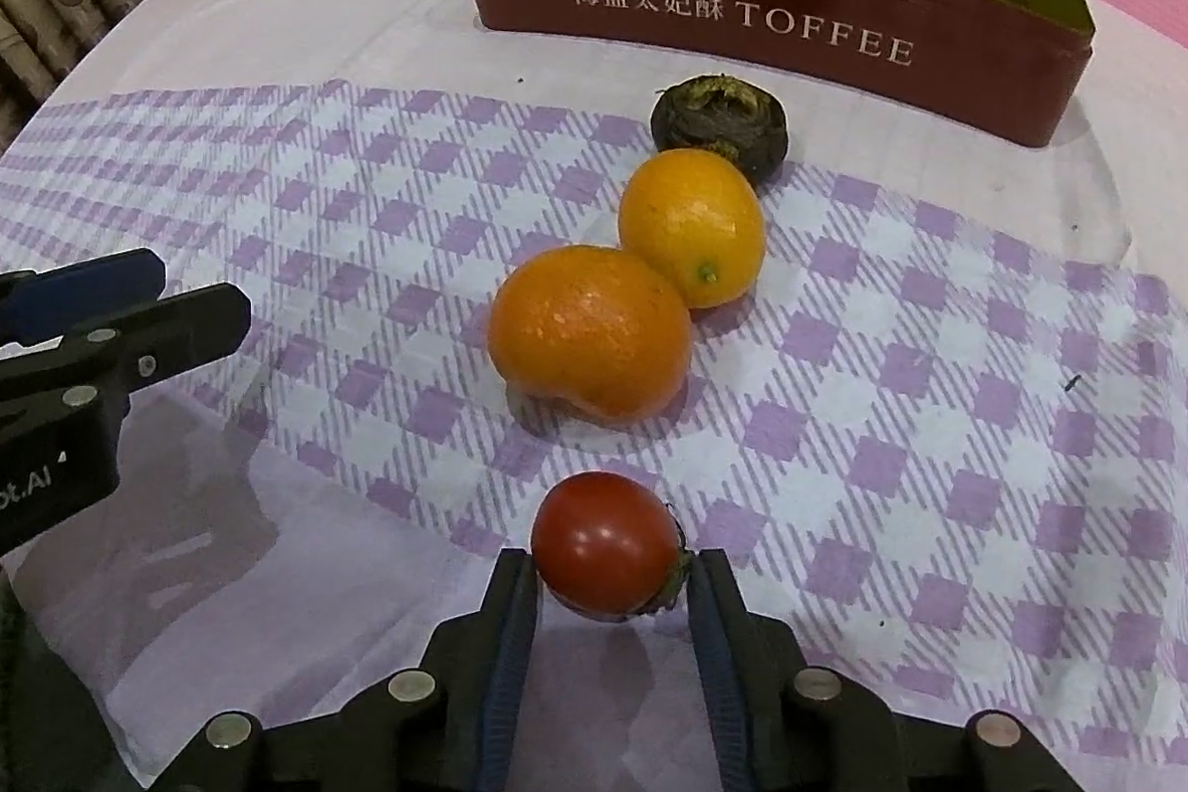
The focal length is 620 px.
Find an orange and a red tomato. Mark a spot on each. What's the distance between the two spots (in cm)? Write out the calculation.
Orange: at (588, 328), depth ≈ 11.5 cm
Red tomato: at (605, 541), depth ≈ 11.1 cm
Difference in the image plane ≈ 3.9 cm
Depth difference = 11.5 - 11.1 = 0.4 cm
Straight-line distance = sqrt(difference in the image plane^2 + depth difference^2) = sqrt(3.9^2 + 0.4^2) = 3.9 cm
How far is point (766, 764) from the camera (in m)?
0.067
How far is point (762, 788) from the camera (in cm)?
6.4
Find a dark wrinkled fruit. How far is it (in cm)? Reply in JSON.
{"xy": [733, 119], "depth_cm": 15.2}
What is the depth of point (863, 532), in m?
0.128
